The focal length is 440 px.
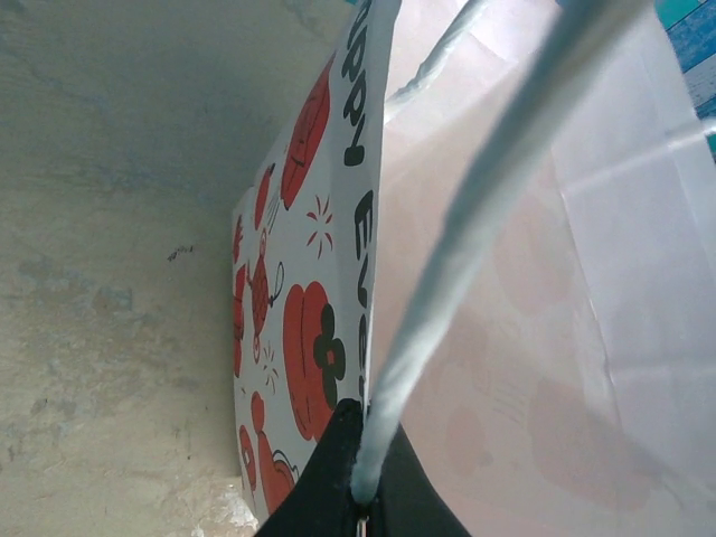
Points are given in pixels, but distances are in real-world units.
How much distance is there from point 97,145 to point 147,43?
0.367 ft

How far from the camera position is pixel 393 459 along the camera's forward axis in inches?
2.59

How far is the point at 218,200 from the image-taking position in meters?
0.369

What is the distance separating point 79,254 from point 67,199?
0.043 meters

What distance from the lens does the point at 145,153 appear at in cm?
35.3

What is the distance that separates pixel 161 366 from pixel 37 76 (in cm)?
24.2

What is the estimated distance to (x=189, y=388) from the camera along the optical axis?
12.59 inches

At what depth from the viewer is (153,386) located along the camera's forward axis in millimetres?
310

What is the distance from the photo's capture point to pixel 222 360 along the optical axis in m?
0.335

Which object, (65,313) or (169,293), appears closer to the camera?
(65,313)

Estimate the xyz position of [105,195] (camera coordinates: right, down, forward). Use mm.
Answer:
(-194, -56, 330)

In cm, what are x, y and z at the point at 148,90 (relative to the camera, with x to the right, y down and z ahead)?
(-18.0, -15.2, 36.8)

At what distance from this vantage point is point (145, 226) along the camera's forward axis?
0.337 meters

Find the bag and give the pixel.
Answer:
(313, 280)

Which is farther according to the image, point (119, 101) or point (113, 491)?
point (119, 101)

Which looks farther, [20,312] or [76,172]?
[76,172]

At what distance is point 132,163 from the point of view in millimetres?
345

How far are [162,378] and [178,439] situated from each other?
44 mm
